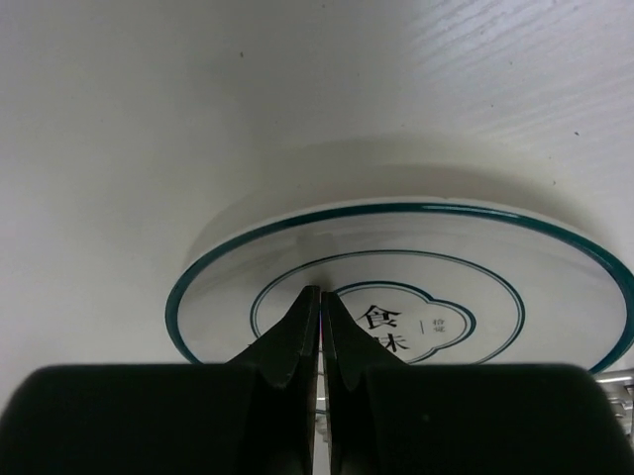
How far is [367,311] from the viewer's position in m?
0.158

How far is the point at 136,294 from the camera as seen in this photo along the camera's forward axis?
162 millimetres

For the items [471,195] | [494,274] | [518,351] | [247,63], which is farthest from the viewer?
[518,351]

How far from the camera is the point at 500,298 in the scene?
0.145 m

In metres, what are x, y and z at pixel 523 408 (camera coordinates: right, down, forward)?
(0.016, 0.014, 0.032)

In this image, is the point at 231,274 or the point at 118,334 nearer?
the point at 231,274

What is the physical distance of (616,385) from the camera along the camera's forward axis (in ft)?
0.660

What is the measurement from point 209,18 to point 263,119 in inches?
0.97

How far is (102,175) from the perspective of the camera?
0.374 ft

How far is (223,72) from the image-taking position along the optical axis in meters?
0.088

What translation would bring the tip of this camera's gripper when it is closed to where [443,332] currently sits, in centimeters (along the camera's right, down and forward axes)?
(5.4, 1.7, 1.9)

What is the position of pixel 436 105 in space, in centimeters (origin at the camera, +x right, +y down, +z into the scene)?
(2.6, -3.2, 9.2)

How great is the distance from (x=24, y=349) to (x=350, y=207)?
0.212 metres

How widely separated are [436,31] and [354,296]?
0.097m

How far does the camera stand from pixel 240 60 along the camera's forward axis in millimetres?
86

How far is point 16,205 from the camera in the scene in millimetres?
125

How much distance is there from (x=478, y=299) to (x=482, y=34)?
96 millimetres

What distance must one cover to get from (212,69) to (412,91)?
0.151 feet

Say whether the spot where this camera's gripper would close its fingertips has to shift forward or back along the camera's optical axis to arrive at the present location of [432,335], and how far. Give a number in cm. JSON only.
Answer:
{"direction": "forward", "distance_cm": 2.3}

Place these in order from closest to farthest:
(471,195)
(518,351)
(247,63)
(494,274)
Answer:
(247,63) → (471,195) → (494,274) → (518,351)

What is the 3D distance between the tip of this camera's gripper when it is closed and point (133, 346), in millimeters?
115

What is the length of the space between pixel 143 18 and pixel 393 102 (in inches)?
2.24

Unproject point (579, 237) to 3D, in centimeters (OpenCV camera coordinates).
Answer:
(7.8, -0.2, 11.8)

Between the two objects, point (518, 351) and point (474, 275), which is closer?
point (474, 275)

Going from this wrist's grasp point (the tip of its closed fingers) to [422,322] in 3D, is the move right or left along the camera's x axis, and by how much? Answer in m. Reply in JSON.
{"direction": "right", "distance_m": 0.044}

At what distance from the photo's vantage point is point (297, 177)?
11.0 cm
